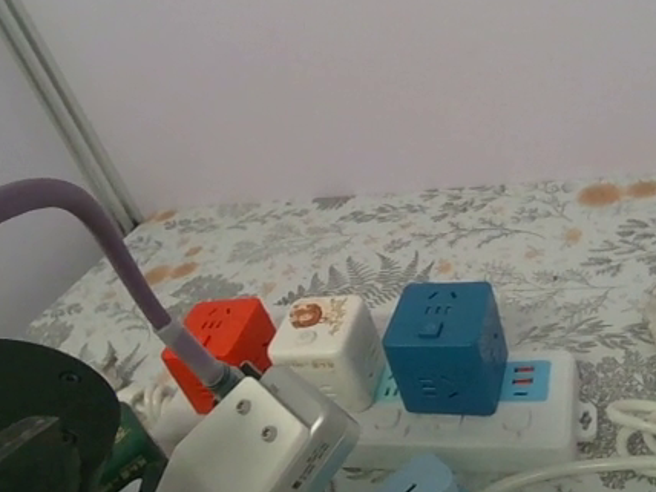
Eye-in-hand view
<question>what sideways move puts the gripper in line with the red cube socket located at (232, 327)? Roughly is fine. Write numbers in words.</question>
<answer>Left by eleven centimetres</answer>
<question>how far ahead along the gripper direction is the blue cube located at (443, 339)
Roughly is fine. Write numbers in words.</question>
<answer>Twenty-four centimetres</answer>
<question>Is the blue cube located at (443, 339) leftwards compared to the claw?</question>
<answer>No</answer>
